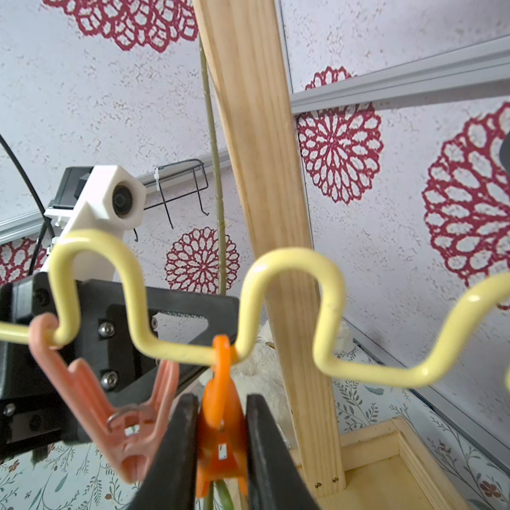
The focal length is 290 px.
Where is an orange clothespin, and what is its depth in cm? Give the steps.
Pixel: (221, 432)
Edge pixels: (198, 419), (244, 419)
Span in the image = 244 - 198 = 46 px
Actual span ≈ 1.4 cm
Distance from the camera = focal length * actual span / span in the image = 290 * 1.4 / 46 = 8.8 cm
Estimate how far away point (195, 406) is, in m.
0.090
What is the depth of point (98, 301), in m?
0.133
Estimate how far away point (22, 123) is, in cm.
45.7
